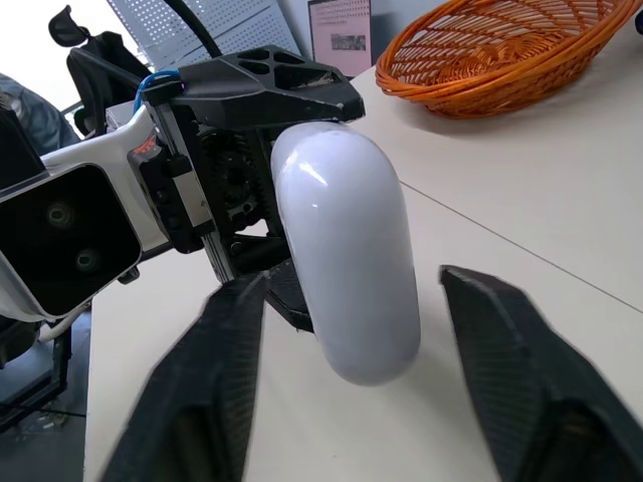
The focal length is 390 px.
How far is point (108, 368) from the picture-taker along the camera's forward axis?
41.4 centimetres

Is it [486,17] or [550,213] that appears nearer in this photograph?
[550,213]

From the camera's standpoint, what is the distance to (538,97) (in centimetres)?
43.0

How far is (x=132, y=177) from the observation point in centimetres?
15.0

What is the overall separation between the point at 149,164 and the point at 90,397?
35.9 centimetres

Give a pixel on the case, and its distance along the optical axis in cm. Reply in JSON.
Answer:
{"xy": [347, 250], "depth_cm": 7.6}

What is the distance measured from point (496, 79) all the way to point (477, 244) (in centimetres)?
18.1

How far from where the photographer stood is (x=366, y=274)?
79 millimetres

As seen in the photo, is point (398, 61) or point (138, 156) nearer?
point (138, 156)

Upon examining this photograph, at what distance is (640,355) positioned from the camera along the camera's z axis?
0.732 ft

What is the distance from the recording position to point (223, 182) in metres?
0.154

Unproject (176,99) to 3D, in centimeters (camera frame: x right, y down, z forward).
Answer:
(-5.1, -4.9, 13.5)

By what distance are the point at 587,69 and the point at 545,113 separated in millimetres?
88

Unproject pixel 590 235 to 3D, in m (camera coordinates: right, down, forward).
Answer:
(0.203, -0.004, 0.292)

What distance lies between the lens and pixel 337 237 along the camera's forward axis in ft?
0.248

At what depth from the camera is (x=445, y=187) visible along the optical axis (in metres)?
0.398

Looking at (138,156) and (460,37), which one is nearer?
(138,156)

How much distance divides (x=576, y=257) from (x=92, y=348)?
19.59 inches
